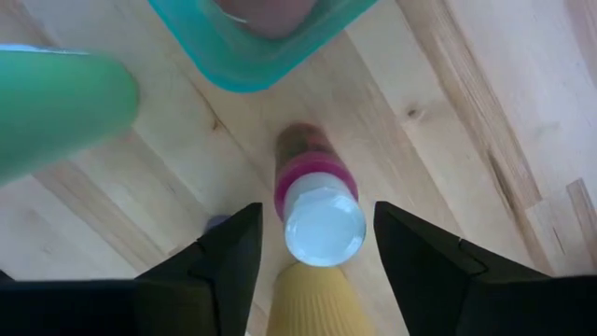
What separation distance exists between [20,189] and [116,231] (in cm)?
6.1

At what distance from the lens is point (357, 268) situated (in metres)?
0.22

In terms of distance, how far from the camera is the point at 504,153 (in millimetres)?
199

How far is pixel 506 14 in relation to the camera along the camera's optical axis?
17.2 cm

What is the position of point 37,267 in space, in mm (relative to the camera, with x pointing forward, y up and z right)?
(206, -70, -178)

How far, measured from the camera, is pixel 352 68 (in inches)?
6.96

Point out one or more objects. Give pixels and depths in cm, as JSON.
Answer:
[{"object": "pink white-capped bottle", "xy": [315, 202], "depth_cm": 9.6}]

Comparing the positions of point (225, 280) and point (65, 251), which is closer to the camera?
point (225, 280)

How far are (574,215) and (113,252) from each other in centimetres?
32.7

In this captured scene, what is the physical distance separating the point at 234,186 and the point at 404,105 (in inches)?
4.63

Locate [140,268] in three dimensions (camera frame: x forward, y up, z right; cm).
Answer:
(21.1, -7.2, -11.0)

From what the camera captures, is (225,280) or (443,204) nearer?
(225,280)

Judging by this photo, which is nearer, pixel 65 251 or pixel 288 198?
pixel 288 198

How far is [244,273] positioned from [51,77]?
0.347ft

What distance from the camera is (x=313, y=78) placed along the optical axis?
0.582ft

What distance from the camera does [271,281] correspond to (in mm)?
221

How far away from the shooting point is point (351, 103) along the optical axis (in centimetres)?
18.3

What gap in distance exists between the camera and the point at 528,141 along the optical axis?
197 millimetres
